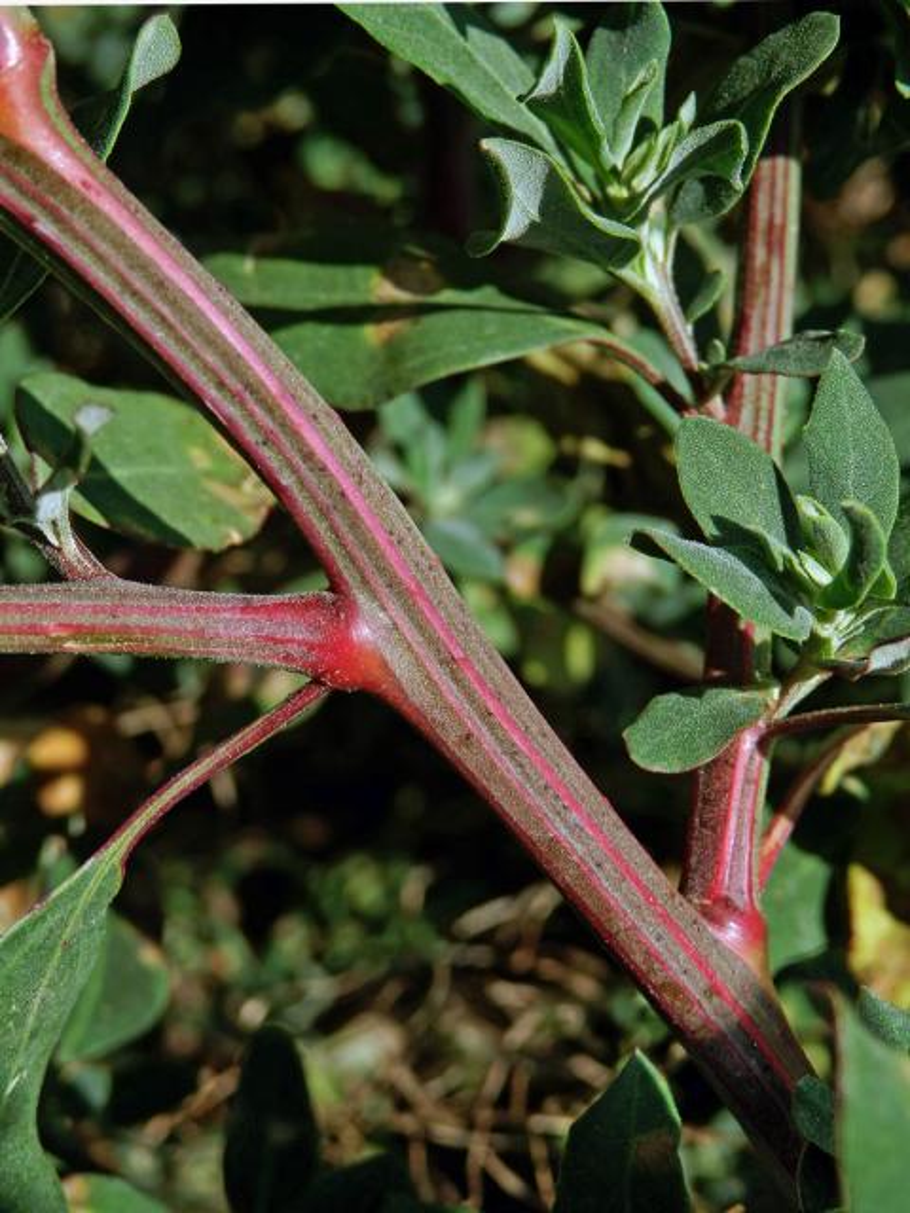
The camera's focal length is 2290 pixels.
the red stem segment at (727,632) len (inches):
4
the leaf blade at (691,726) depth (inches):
10
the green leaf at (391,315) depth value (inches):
12
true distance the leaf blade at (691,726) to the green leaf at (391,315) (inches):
3
